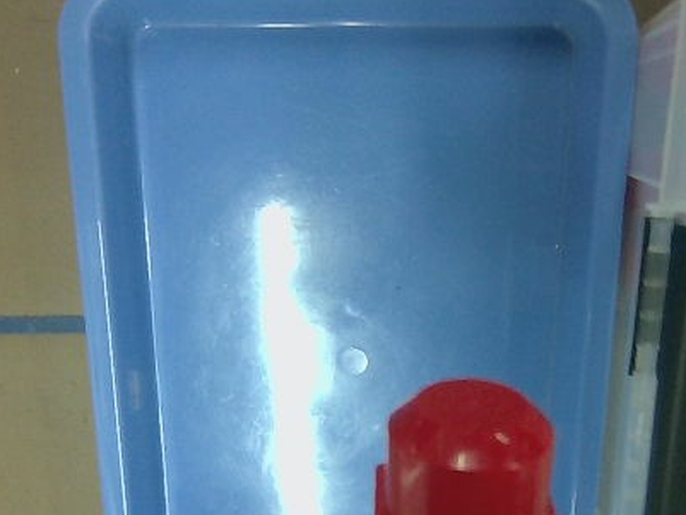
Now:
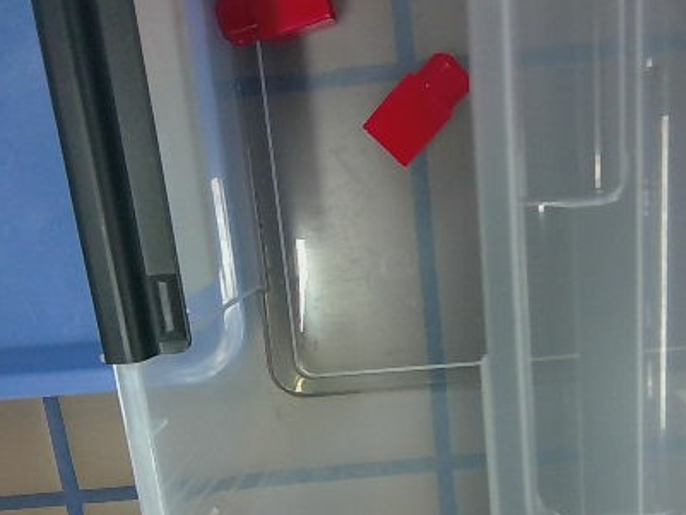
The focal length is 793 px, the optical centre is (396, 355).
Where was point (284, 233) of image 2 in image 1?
hidden
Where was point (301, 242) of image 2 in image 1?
hidden
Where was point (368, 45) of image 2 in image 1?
out of view
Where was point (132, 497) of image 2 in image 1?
out of view
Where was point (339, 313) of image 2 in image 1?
out of view
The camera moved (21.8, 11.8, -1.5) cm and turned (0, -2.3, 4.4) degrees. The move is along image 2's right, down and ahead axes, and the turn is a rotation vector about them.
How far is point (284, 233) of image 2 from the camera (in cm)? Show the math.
In image 1: hidden, so can't triangulate
Depth ~ 45.7 cm
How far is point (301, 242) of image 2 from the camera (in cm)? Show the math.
In image 1: hidden, so can't triangulate
Depth ~ 45.8 cm
